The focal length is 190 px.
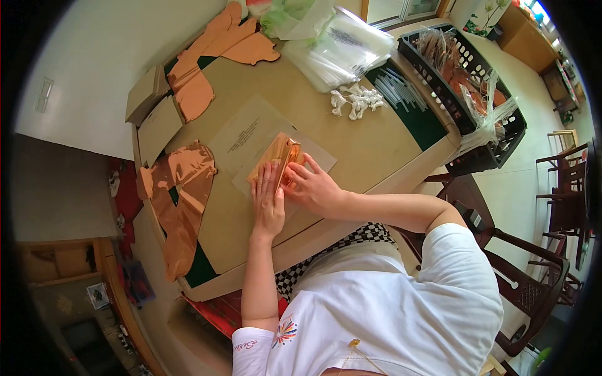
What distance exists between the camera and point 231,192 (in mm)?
438

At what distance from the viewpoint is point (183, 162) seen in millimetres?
460

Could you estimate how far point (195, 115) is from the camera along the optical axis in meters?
0.471

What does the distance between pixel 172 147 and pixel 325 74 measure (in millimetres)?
479

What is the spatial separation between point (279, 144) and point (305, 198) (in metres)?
0.141

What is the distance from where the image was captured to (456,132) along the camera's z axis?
0.374 metres

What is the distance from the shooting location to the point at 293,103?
429 mm

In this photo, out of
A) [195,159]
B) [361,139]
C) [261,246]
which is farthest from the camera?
[195,159]

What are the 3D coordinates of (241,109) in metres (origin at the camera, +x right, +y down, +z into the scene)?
(-0.166, -0.198, 0.447)

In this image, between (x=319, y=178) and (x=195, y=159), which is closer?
(x=319, y=178)

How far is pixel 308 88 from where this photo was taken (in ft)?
1.399

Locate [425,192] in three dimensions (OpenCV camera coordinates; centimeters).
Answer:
(77.7, 3.6, 108.6)

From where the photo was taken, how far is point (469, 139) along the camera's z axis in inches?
14.48

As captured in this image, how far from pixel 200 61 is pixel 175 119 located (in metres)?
0.252

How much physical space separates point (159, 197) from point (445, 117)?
0.860 m

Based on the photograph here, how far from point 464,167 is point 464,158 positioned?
53 mm

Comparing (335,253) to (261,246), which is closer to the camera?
(261,246)

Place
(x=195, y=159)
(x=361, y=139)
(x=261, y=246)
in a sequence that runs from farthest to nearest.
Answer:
(x=195, y=159)
(x=361, y=139)
(x=261, y=246)

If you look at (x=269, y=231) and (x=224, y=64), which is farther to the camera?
(x=224, y=64)

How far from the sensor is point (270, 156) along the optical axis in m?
0.421

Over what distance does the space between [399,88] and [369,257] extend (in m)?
0.430

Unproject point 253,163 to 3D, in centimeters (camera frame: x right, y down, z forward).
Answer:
(-12.2, -5.3, 43.2)

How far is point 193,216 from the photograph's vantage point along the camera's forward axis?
17.61 inches
